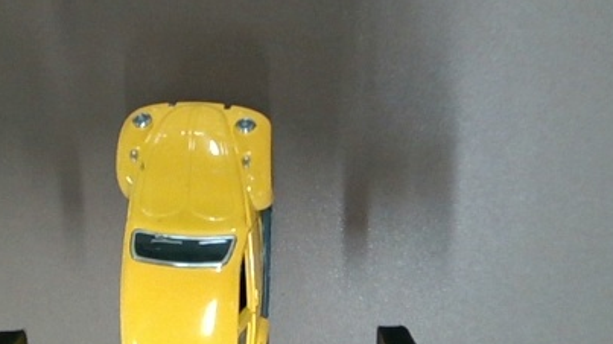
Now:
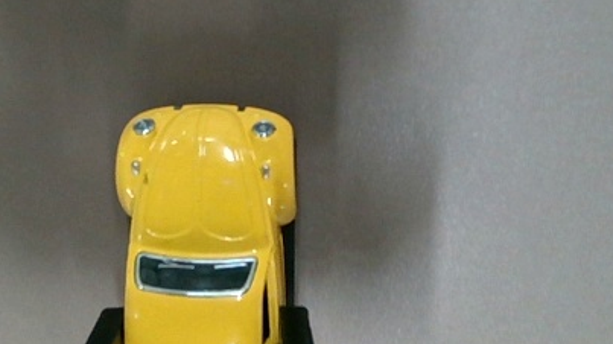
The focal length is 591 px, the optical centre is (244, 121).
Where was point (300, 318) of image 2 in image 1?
on the gripper
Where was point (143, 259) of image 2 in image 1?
moved
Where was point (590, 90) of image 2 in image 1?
out of view
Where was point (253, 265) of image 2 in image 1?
moved
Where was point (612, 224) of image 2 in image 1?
out of view
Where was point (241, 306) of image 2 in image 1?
moved
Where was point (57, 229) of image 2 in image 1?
out of view
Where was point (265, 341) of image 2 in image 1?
moved
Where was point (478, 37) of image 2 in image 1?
out of view
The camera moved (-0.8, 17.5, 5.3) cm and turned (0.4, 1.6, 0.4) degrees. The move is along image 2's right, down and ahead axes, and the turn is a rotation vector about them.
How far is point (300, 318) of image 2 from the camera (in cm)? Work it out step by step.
Match in image 1: it moves with the camera, so can't triangulate
Depth by eye ≈ 14.8 cm
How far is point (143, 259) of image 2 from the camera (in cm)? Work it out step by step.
Match in image 1: it moved, so can't triangulate
Depth by eye ≈ 13.4 cm
